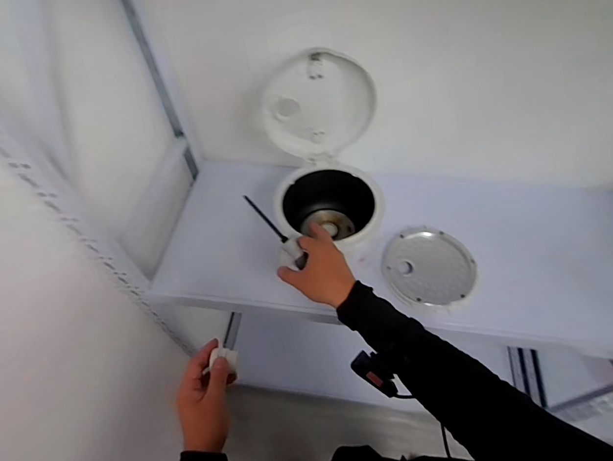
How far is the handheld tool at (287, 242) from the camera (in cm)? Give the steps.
Edge pixels: (246, 195), (302, 269)
Physical size parallel to the image plane ≈ 15.1 cm
Apparent size = √((302 − 246)² + (269 − 195)²) = 93 px
Focal length ≈ 370 px
Depth = focal length × physical size ÷ apparent size = 370 × 15.1 ÷ 93 = 60.1 cm
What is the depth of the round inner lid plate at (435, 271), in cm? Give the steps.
Edge pixels: (381, 266), (476, 266)
Physical size parallel to the image plane ≈ 20.8 cm
Apparent size = 476 − 381 = 95 px
Depth = focal length × physical size ÷ apparent size = 370 × 20.8 ÷ 95 = 81.0 cm
